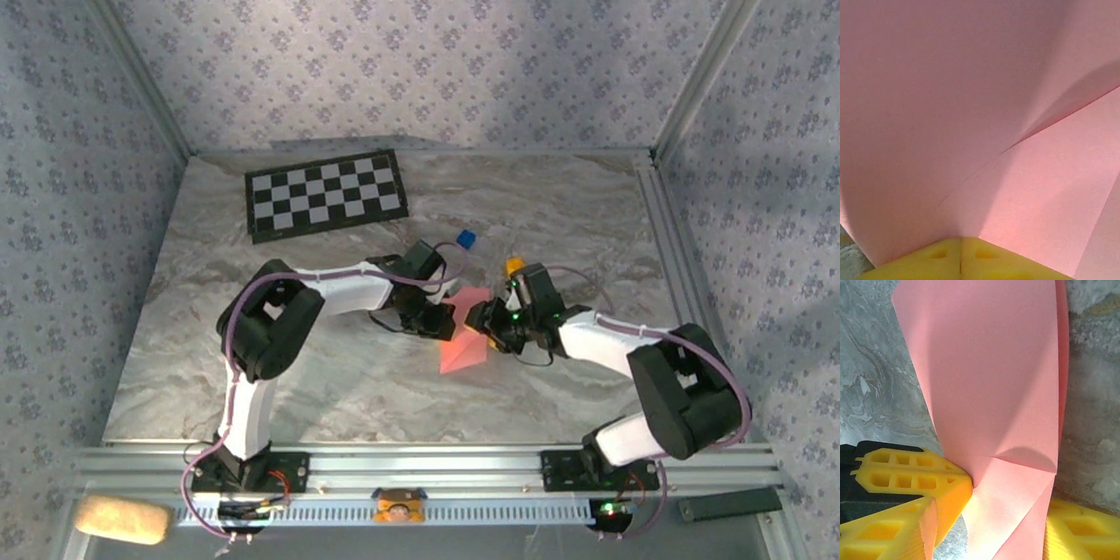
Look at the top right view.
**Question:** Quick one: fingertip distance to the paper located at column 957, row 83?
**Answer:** Straight-line range from the fingertips to the paper located at column 957, row 83: 49 millimetres.

